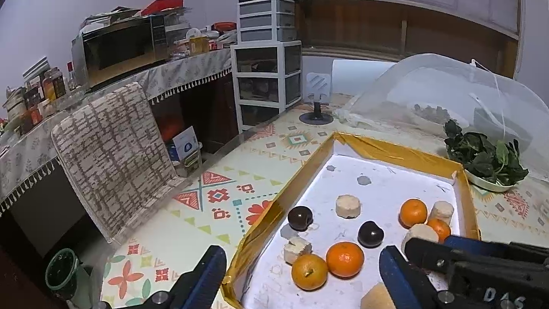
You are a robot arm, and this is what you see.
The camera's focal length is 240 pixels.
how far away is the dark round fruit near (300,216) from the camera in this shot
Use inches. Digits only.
10.5

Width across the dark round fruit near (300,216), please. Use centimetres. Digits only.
2.9

